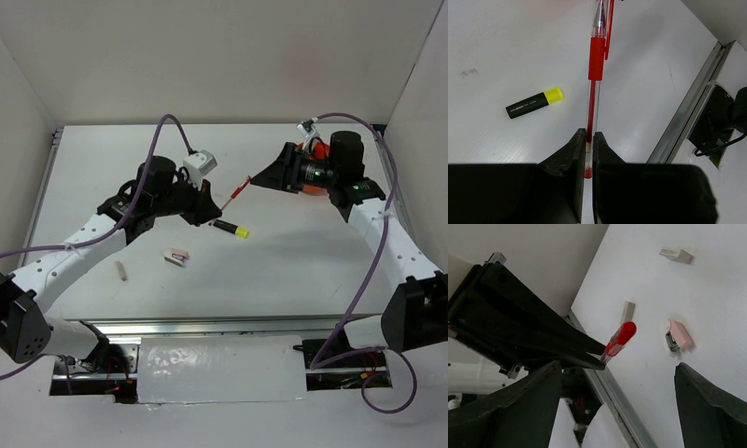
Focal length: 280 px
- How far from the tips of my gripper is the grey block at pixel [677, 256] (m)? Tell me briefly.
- 0.379 m, roughly.
